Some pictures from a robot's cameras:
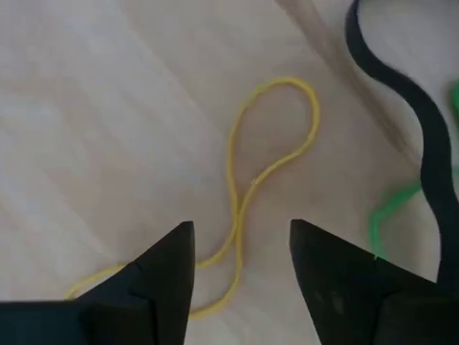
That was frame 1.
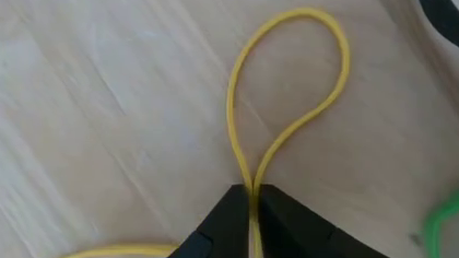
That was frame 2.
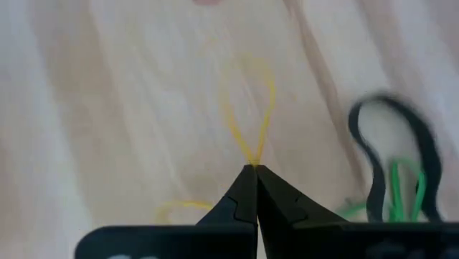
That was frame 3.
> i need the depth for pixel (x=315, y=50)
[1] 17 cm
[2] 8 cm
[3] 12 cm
[1]
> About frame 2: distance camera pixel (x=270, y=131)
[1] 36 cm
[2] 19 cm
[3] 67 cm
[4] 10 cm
[4]
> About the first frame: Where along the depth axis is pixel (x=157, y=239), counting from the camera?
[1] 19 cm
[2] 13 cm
[2]
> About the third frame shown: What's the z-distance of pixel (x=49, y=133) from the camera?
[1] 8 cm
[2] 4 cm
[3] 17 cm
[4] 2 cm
[3]
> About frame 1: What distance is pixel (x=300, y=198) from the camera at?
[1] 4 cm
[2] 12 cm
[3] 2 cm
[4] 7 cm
[2]
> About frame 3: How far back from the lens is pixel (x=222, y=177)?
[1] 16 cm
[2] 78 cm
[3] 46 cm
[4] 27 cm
[1]
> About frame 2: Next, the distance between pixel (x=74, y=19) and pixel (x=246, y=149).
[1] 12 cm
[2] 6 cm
[2]
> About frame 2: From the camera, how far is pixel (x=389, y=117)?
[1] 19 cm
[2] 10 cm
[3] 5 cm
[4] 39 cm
[2]
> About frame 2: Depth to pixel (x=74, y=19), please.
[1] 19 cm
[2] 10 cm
[2]
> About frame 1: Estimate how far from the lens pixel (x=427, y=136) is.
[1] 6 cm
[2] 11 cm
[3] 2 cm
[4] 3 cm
[2]
